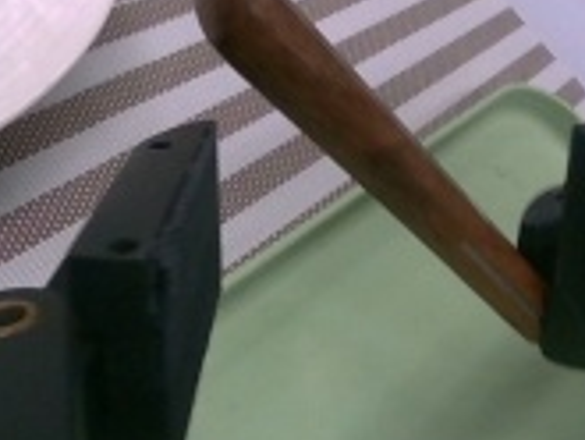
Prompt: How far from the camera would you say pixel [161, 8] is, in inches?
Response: 10.2 inches.

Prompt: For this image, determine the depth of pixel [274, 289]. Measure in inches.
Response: 8.9 inches.

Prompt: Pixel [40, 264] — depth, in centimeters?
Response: 20.2 centimeters.

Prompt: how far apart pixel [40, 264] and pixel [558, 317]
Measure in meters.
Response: 0.129 meters.

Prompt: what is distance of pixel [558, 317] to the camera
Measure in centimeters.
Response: 14.3 centimeters.

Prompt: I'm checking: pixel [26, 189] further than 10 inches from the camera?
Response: No.

